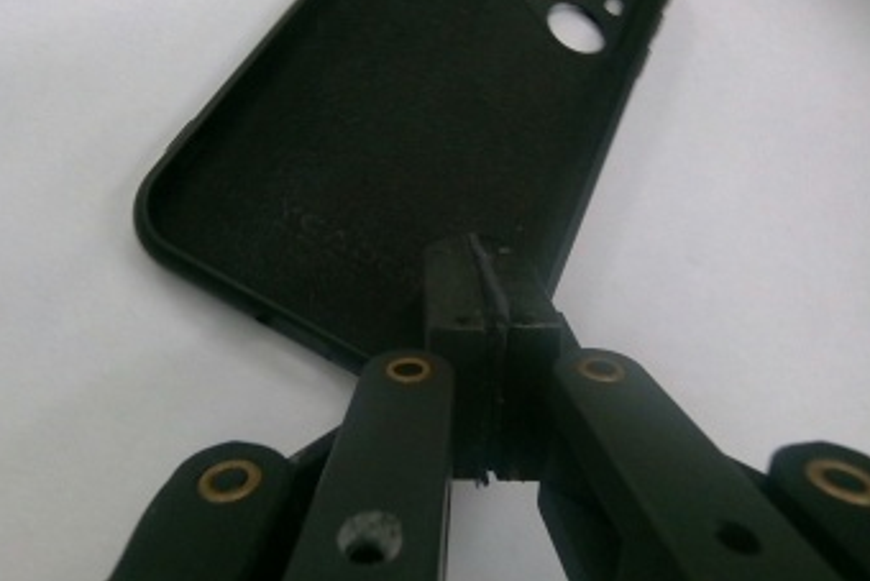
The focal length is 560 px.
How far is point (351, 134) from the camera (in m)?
0.12
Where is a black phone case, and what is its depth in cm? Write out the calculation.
Position in the image: (405, 129)
Endpoints: (244, 65), (587, 200)
Apparent size = √((587 - 244)² + (200 - 65)²) = 369 px
True size ≈ 8.5 cm
Distance = focal length × true size / apparent size = 560 × 8.5 / 369 = 12.9 cm
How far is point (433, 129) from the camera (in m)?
0.13
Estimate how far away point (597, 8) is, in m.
0.16
